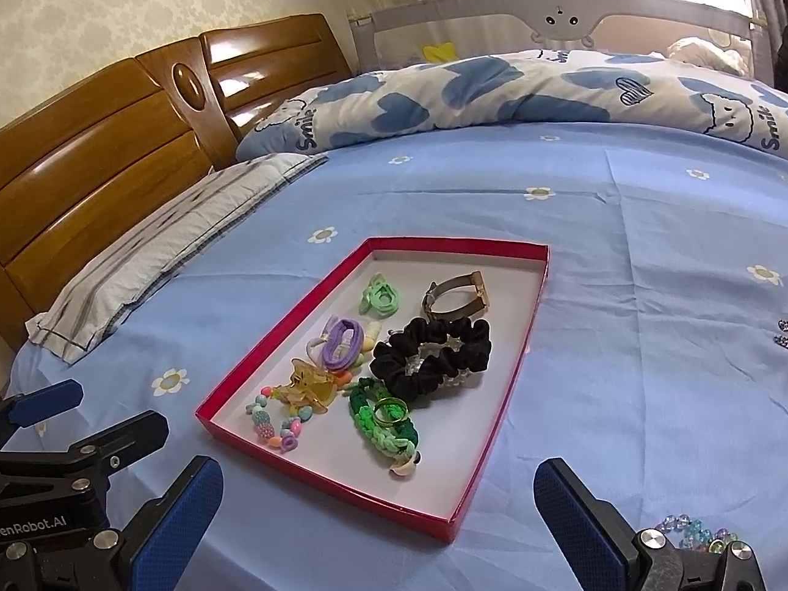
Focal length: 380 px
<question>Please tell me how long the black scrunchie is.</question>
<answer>Estimated 8.7 centimetres.</answer>
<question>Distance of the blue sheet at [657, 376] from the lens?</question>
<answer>21.8 centimetres or so.</answer>
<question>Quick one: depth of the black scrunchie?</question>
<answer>26.9 centimetres or so.</answer>
